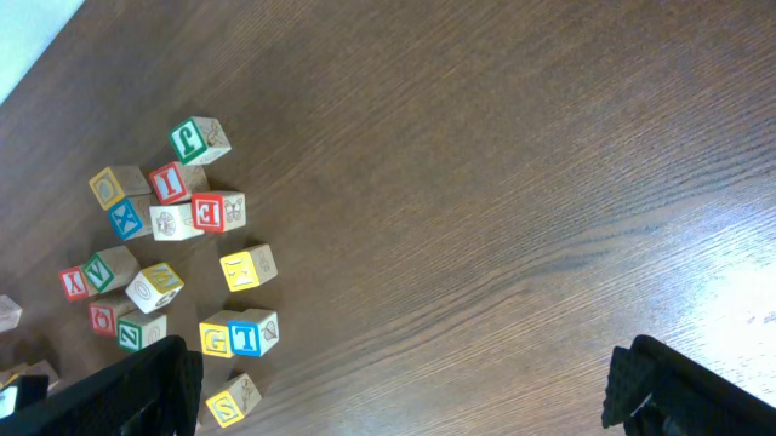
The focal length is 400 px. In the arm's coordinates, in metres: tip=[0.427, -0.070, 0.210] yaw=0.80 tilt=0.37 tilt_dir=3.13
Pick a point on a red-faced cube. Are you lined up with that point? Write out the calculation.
Red-faced cube: pixel (220, 205)
Going straight down, the gripper lands at: (459, 219)
Offset right in the image ≈ -0.191 m
Offset up in the image ≈ 0.007 m
Image right, in the arm's axes = (cos(yaw), sin(yaw)) = (cos(0.80), sin(0.80)) = (0.697, 0.717)
Image up, in the arm's axes = (-sin(yaw), cos(yaw)) = (-0.717, 0.697)
Move = offset right · image right + offset up · image up = -0.191 · (0.697, 0.717) + 0.007 · (-0.717, 0.697) = (-0.138, -0.132) m
Goal = tip + move = (0.427, -0.070) + (-0.138, -0.132) = (0.289, -0.202) m
Length of the move = √((-0.138)² + (-0.132)²) = 0.191 m
Lined up (within 0.02 m)? 0.191 ≥ 0.02, so no
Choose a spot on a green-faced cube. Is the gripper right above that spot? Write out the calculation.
Green-faced cube: pixel (200, 143)
Going straight down, the gripper lands at: (459, 219)
Offset right in the image ≈ -0.204 m
Offset up in the image ≈ 0.057 m
Image right, in the arm's axes = (cos(yaw), sin(yaw)) = (cos(0.80), sin(0.80)) = (0.697, 0.717)
Image up, in the arm's axes = (-sin(yaw), cos(yaw)) = (-0.717, 0.697)
Move = offset right · image right + offset up · image up = -0.204 · (0.697, 0.717) + 0.057 · (-0.717, 0.697) = (-0.183, -0.107) m
Goal = tip + move = (0.427, -0.070) + (-0.183, -0.107) = (0.244, -0.177) m
Length of the move = √((-0.183)² + (-0.107)²) = 0.212 m
Lined up (within 0.02 m)? 0.212 ≥ 0.02, so no
